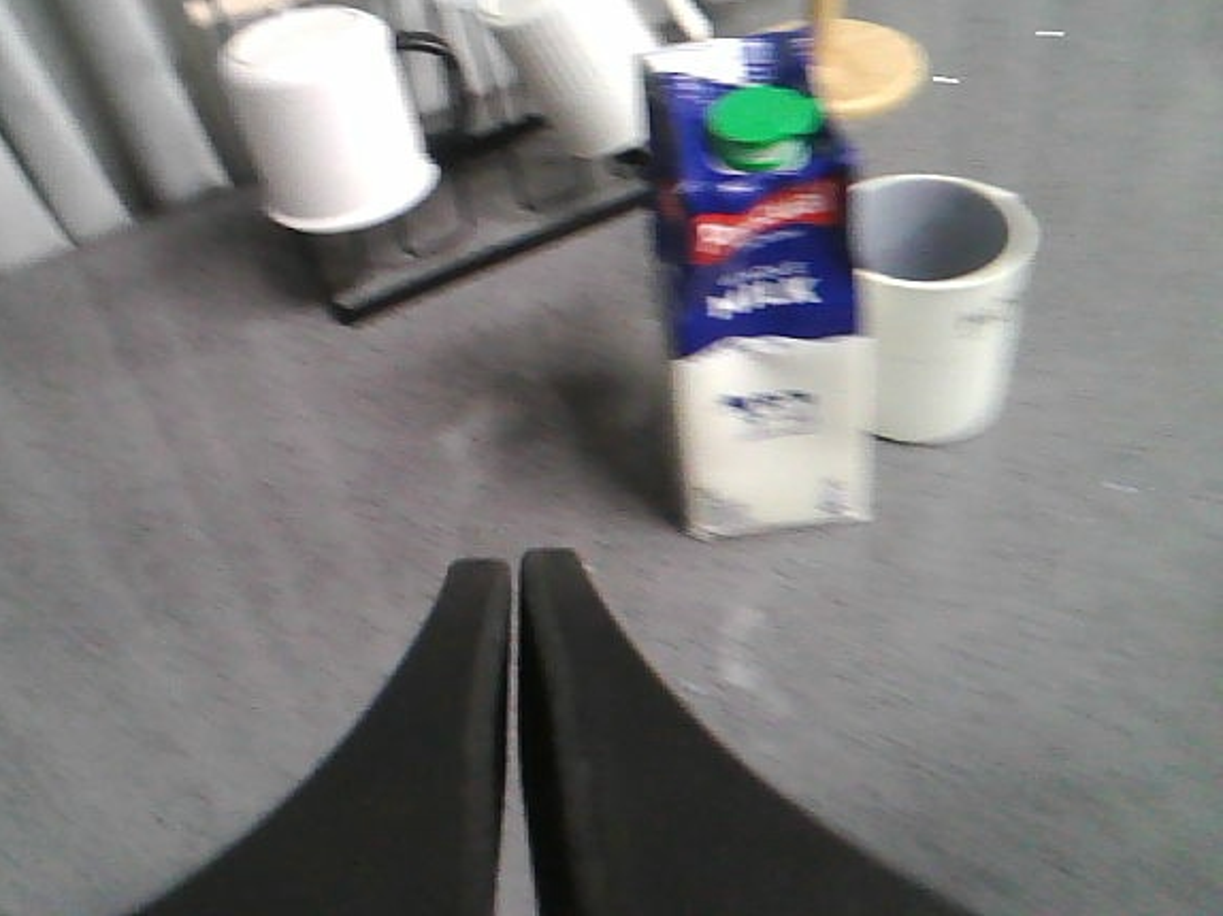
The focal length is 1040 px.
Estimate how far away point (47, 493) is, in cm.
54.7
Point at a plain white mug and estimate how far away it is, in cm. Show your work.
Pixel: (316, 86)
Endpoints: (318, 7), (389, 217)
Apparent size = sqrt((389 - 318)**2 + (217 - 7)**2) = 222 px
Physical size ~ 11.2 cm
Distance = focal length * physical size / apparent size = 1040 * 11.2 / 222 = 52.5 cm
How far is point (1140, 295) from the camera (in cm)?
53.6
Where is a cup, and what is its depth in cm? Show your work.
Pixel: (947, 246)
Endpoints: (943, 177), (943, 442)
Apparent size = 442 - 177 = 265 px
Physical size ~ 12.1 cm
Distance = focal length * physical size / apparent size = 1040 * 12.1 / 265 = 47.5 cm
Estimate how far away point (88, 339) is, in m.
0.643
